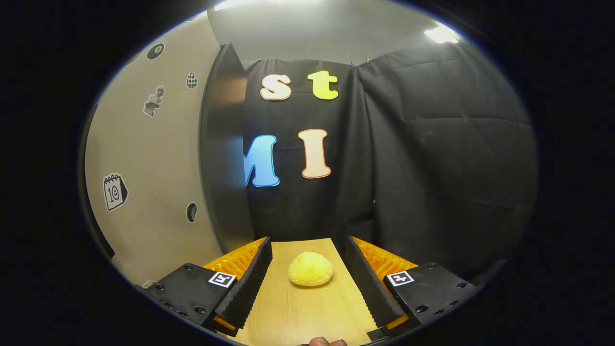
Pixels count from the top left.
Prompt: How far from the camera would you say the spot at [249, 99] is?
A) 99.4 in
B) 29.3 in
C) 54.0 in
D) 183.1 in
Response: B) 29.3 in

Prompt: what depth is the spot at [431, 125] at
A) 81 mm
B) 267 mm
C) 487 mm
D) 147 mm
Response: C) 487 mm

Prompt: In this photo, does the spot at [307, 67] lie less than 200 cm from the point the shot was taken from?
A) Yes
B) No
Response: A) Yes

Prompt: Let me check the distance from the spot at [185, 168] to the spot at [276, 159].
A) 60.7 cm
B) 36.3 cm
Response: A) 60.7 cm

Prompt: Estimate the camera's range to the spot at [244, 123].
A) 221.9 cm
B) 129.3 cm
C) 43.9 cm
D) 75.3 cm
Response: D) 75.3 cm

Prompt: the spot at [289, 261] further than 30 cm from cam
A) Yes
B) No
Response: A) Yes

